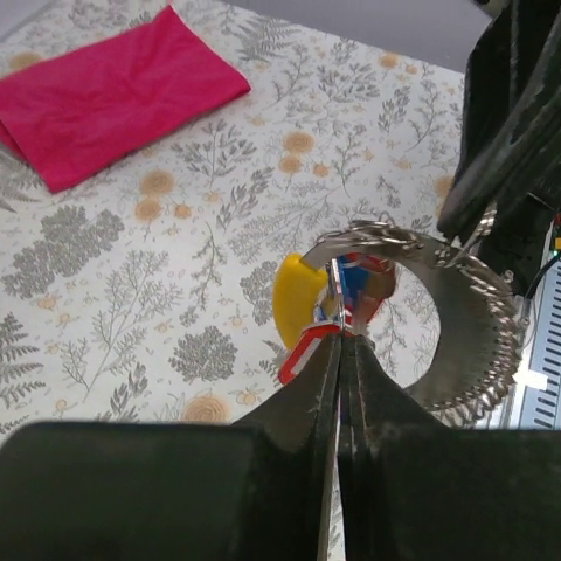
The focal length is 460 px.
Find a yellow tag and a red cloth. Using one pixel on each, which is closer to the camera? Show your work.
Yellow tag: at (298, 283), depth ≈ 16.4 cm
Red cloth: at (83, 108), depth ≈ 55.7 cm
Comparison: 16.4 < 55.7
Closer: yellow tag
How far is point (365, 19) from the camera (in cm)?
72.2
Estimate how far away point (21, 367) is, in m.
0.416
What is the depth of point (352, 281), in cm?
15.9
